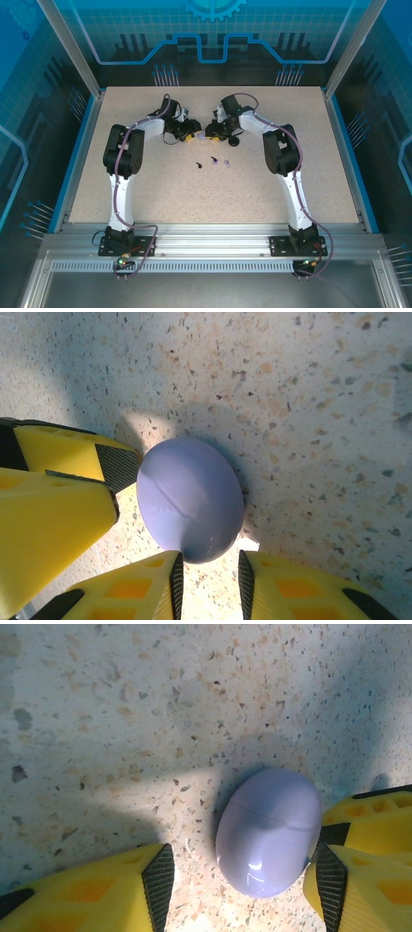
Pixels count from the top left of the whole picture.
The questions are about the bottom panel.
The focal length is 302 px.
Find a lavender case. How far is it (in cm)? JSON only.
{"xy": [268, 830], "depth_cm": 10.1}
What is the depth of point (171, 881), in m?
0.091
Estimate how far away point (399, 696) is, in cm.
21.4
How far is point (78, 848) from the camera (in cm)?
7.6
